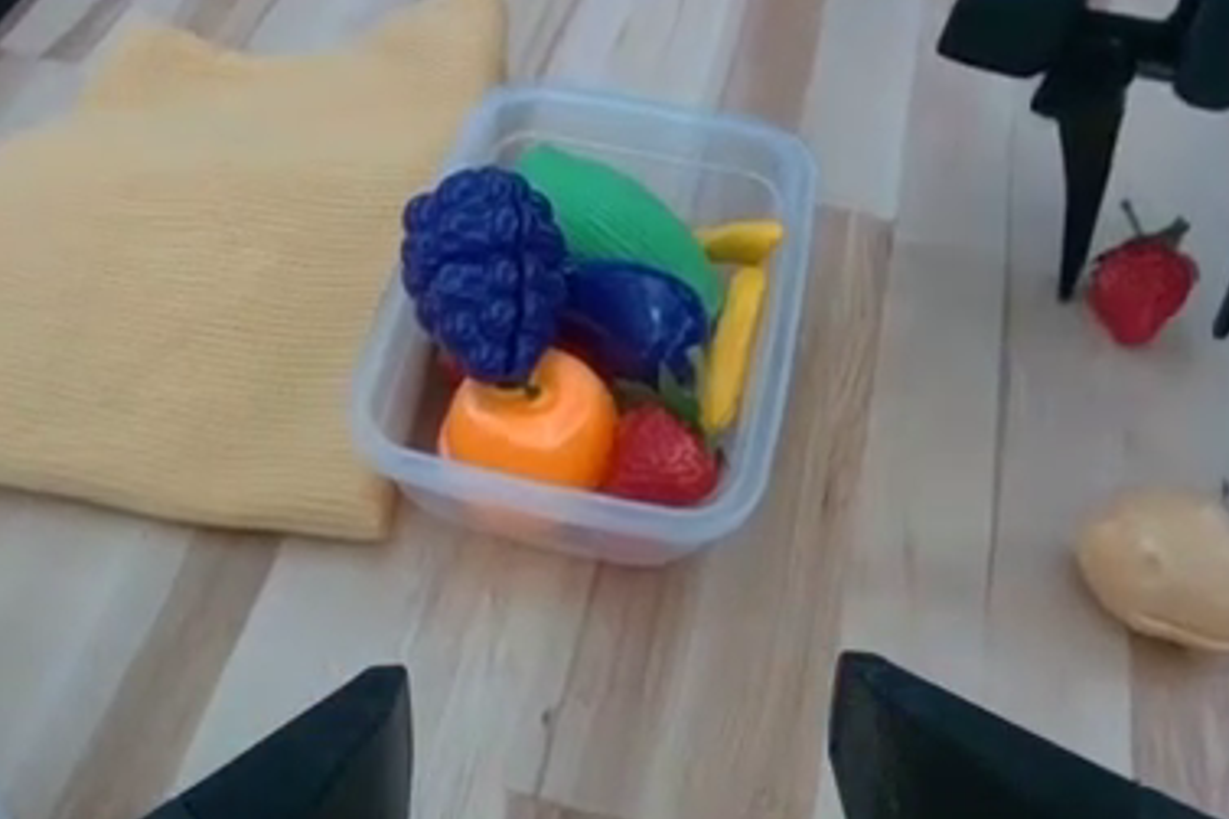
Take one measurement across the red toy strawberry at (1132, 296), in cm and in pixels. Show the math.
True size ≈ 4.2 cm
Edge pixels: (1112, 336), (1168, 229)
Apparent size = √((1168 - 1112)² + (336 - 229)²) = 121 px
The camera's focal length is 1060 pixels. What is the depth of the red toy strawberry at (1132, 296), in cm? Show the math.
Distance from the camera = focal length × true size / apparent size = 1060 × 4.2 / 121 = 36.8 cm
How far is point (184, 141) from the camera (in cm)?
39.0
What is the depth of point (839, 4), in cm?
49.5
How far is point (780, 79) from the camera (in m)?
0.47
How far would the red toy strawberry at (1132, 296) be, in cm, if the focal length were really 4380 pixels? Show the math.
Distance from the camera = focal length × true size / apparent size = 4380 × 4.2 / 121 = 152.0 cm
